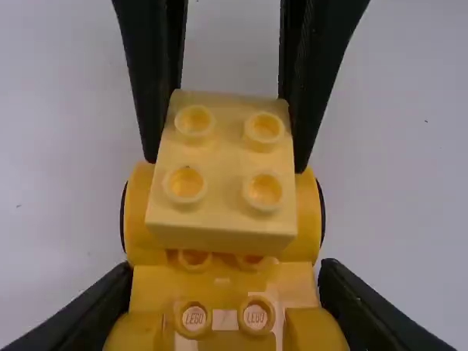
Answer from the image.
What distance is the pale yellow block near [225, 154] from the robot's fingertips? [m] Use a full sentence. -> The distance from the fingertips to the pale yellow block near [225, 154] is 0.043m.
